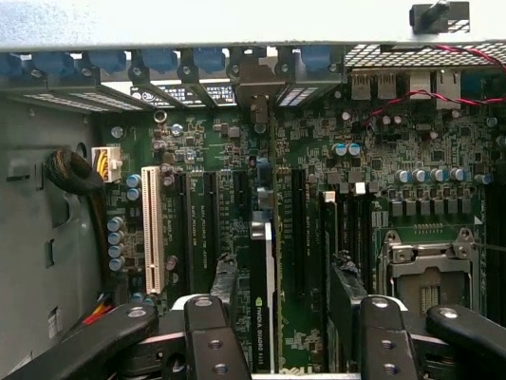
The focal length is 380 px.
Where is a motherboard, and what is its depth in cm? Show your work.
Location: (302, 192)
Endpoints: (110, 245), (485, 206)
Apparent span = √((485 − 110)² + (245 − 206)²) = 377 px
Actual span ≈ 27.2 cm
Depth = focal length × actual span / apparent span = 380 × 27.2 / 377 = 27.4 cm
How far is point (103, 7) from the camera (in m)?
0.113
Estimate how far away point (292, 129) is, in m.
0.267
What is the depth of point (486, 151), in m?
0.274
